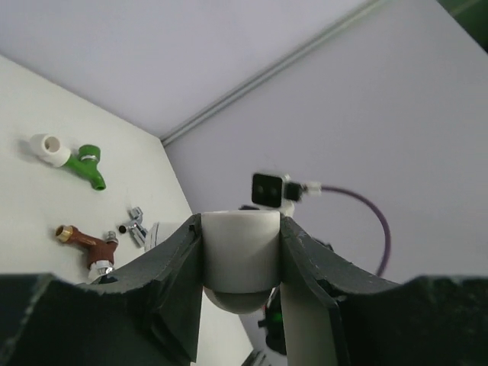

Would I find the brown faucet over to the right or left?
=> Left
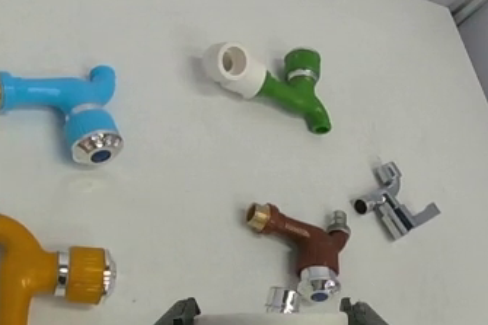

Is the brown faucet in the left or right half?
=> Right
